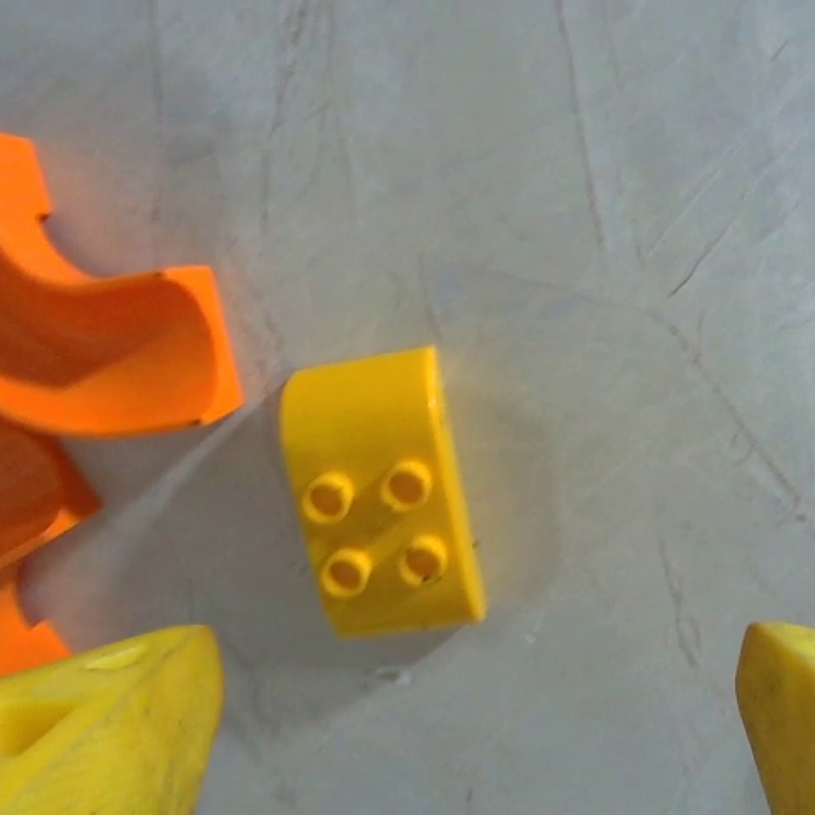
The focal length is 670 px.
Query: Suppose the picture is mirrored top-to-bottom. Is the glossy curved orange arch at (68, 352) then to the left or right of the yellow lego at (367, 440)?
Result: left
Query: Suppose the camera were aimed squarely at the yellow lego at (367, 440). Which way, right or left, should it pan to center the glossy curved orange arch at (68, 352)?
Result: left
